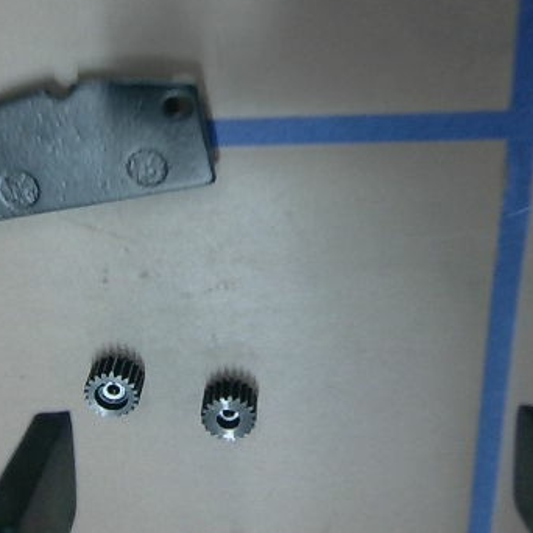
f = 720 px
To grasp the small toothed metal gear at column 231, row 398, the gripper must open about 0.8in.
From where the picture was taken, the small toothed metal gear at column 231, row 398 is about 10.9in away.
